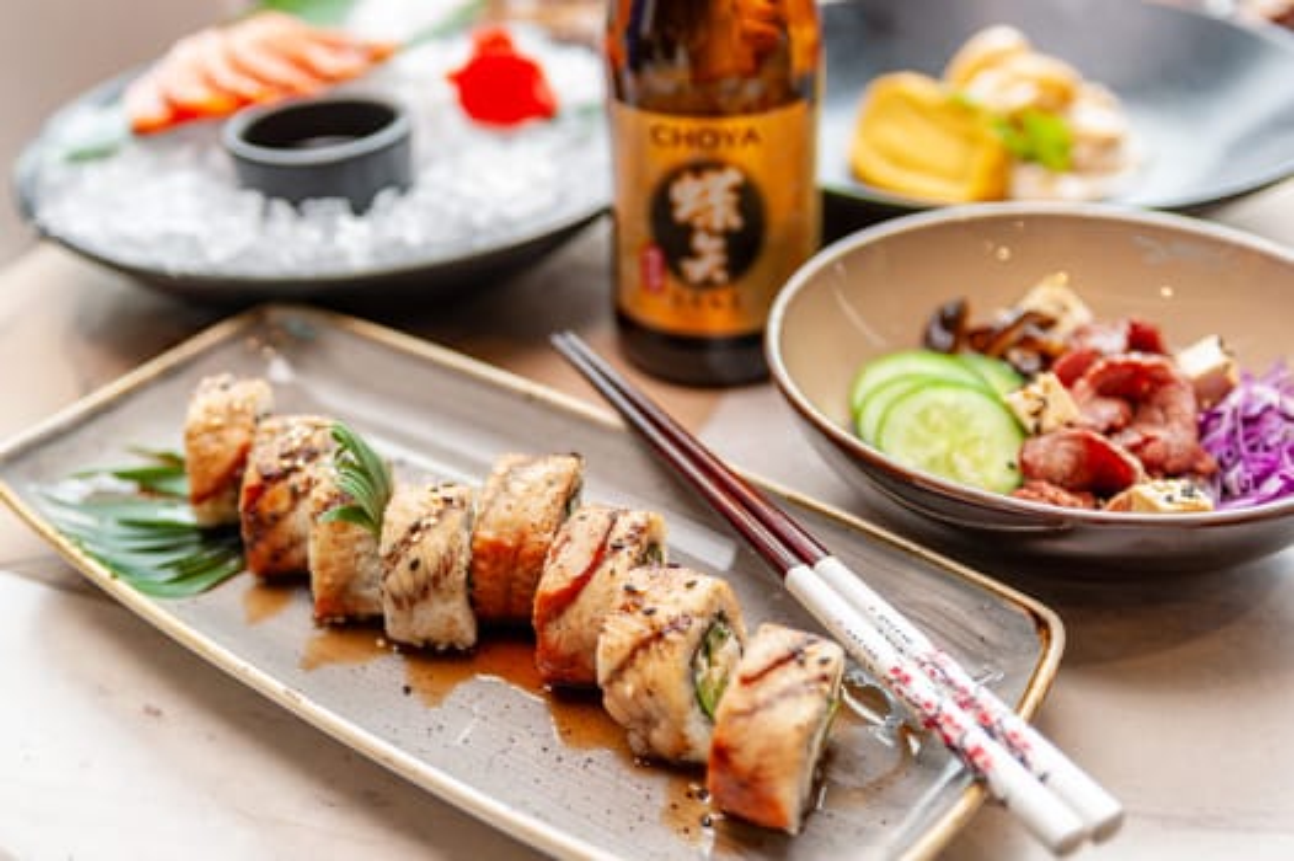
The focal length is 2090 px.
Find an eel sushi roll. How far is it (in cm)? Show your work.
Position in the image: (773, 726)
Endpoints: (749, 820), (800, 630)
Size in the image = sqrt((800 - 749)^2 + (820 - 630)^2) = 197 px
Actual size ≈ 5.3 cm
Distance from the camera = focal length * actual size / size in the image = 2090 * 5.3 / 197 = 56.2 cm
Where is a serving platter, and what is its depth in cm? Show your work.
Position in the image: (328, 242)
Endpoints: (23, 212), (608, 168)
Size in the image = sqrt((608 - 23)^2 + (212 - 168)^2) = 587 px
Actual size ≈ 22.9 cm
Distance from the camera = focal length * actual size / size in the image = 2090 * 22.9 / 587 = 81.5 cm
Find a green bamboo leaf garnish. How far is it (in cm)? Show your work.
Position in the image: (146, 527)
Endpoints: (43, 488), (237, 571)
Size in the image = sqrt((237 - 43)^2 + (571 - 488)^2) = 211 px
Actual size ≈ 6.8 cm
Distance from the camera = focal length * actual size / size in the image = 2090 * 6.8 / 211 = 67.4 cm
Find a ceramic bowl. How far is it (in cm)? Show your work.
Position in the image: (323, 148)
Endpoints: (225, 146), (409, 151)
Size in the image = sqrt((409 - 225)^2 + (151 - 146)^2) = 184 px
Actual size ≈ 7.2 cm
Distance from the camera = focal length * actual size / size in the image = 2090 * 7.2 / 184 = 81.8 cm
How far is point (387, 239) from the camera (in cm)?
79.3
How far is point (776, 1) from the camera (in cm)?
72.4
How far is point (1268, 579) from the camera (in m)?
0.666
